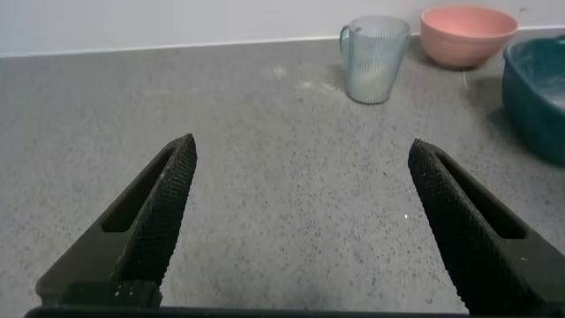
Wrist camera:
1. Please report the distance between the lens and the spot at column 523, row 37.
about 57.1 centimetres
2. i need the depth for the cup located at column 373, row 57
about 39.3 centimetres
3. The spot at column 373, row 40 and the spot at column 181, row 34: which one is nearer to the camera?
the spot at column 373, row 40
4. how far is it the spot at column 373, row 40 to the spot at column 327, row 271
about 29.5 centimetres
5. Compare the depth of the spot at column 525, row 252 and the spot at column 327, row 271; which is closer to the camera?
the spot at column 525, row 252
6. Which is farther away in this picture, the spot at column 278, row 44 or the spot at column 306, row 172?
the spot at column 278, row 44
7. What distance separates the spot at column 278, row 44 from the cup located at column 373, row 57?
about 29.1 centimetres
